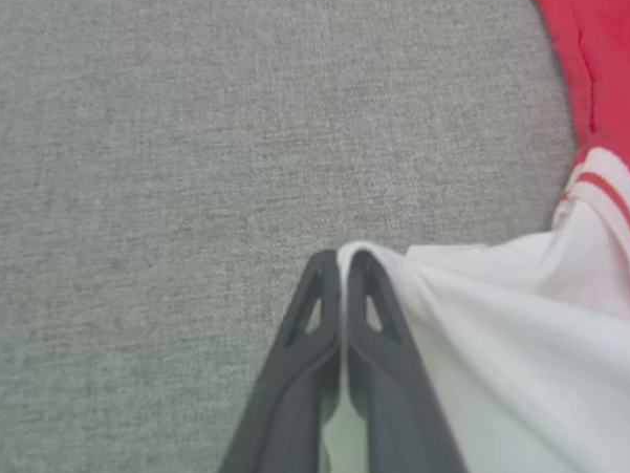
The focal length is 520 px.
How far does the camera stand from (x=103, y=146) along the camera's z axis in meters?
0.16

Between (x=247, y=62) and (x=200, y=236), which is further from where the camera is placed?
(x=247, y=62)

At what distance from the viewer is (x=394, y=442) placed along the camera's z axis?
69 mm

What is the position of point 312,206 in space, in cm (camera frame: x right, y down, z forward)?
(-0.1, -0.9, 14.3)

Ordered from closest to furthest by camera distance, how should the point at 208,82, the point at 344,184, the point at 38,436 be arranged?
1. the point at 38,436
2. the point at 344,184
3. the point at 208,82

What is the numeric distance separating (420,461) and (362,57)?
135mm

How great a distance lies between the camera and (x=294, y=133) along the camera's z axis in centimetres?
15.4

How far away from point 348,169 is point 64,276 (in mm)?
80

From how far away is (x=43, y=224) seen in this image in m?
0.15

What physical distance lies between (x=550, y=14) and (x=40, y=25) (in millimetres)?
179

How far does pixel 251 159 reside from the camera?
151mm

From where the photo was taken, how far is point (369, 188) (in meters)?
0.14

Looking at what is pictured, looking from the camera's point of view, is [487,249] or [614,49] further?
[614,49]

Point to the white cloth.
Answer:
[587,370]

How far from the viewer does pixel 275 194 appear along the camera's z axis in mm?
145

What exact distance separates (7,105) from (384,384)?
0.515 feet

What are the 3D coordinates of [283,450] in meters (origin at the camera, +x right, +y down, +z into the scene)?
(-0.004, 0.028, 0.067)

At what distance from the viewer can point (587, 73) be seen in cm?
15.3
